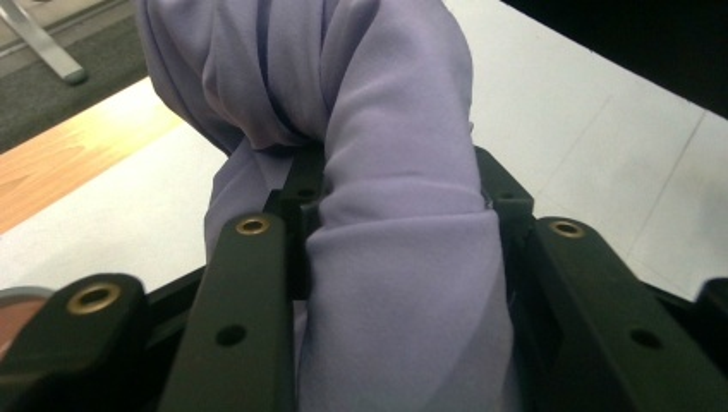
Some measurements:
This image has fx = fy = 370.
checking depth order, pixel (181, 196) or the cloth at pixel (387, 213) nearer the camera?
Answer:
cloth at pixel (387, 213)
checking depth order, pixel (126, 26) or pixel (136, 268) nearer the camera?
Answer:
pixel (136, 268)
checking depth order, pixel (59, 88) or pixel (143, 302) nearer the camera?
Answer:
pixel (143, 302)
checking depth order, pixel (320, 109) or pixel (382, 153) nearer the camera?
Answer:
pixel (382, 153)
